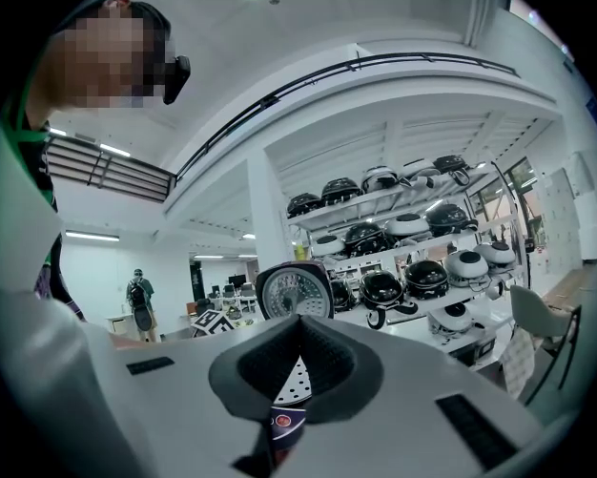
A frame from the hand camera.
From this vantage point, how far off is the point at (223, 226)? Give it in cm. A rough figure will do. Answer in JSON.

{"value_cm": 367}

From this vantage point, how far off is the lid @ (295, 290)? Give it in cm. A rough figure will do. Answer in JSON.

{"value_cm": 45}

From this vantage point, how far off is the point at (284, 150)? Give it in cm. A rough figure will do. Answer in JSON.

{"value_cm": 139}

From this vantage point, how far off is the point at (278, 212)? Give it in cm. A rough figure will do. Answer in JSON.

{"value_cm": 126}

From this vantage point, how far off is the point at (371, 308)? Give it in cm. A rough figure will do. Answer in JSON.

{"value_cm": 97}

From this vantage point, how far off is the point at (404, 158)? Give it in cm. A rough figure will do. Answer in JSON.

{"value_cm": 206}

